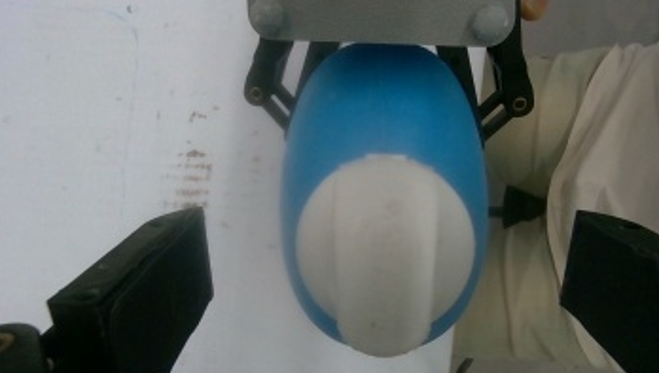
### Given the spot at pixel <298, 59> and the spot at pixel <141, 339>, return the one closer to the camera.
In the comparison between the spot at pixel <298, 59> and the spot at pixel <141, 339>, the closer to the camera is the spot at pixel <141, 339>.

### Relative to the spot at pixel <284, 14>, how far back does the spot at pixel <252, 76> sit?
Subtracting the depth of the spot at pixel <284, 14> from that of the spot at pixel <252, 76> gives 2.9 in.

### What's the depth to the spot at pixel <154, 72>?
Relative to the camera, the spot at pixel <154, 72> sits at a depth of 14.8 in.

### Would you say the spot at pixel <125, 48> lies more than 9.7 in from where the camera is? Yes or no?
Yes

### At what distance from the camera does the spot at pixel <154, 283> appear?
The scene depth at the spot at pixel <154, 283> is 3.6 in.

